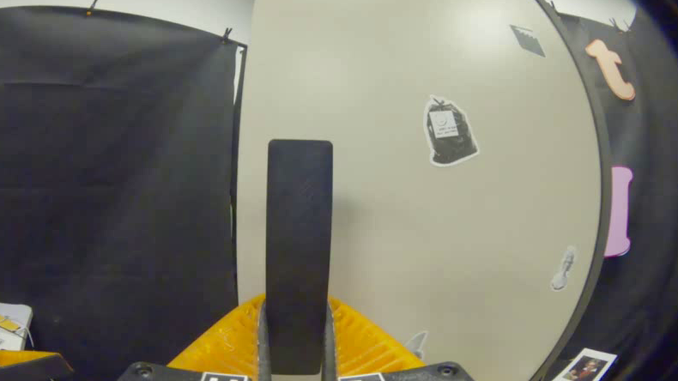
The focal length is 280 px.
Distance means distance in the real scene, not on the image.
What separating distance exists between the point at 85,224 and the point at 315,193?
2.685 ft

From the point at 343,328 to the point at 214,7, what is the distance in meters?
1.992

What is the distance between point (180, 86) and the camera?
78.8 centimetres

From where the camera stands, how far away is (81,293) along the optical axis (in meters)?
0.474

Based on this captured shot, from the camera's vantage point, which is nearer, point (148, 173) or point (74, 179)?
point (74, 179)

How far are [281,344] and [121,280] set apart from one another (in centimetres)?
82.1

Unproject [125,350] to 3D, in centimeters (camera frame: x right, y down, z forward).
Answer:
(-67.0, 60.8, 54.9)

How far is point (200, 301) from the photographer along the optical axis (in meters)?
0.824

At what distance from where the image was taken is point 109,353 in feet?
1.622

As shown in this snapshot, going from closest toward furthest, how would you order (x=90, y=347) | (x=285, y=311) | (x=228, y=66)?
1. (x=285, y=311)
2. (x=90, y=347)
3. (x=228, y=66)

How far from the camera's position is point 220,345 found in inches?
3.25

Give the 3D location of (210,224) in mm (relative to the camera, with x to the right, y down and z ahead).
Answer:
(-452, 138, 893)

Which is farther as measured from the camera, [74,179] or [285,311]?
[74,179]

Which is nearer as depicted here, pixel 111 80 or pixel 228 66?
pixel 111 80

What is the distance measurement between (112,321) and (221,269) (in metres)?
0.472

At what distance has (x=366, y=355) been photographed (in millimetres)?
82

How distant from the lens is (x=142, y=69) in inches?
25.81

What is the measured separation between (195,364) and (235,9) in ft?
6.872

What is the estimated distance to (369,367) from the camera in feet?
0.244

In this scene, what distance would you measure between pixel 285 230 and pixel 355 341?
62 millimetres

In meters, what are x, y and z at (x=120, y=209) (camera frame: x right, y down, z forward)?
(-0.643, 0.064, 0.628)

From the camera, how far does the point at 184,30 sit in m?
0.759

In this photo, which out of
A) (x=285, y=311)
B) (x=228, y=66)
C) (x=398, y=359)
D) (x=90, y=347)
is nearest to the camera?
(x=398, y=359)
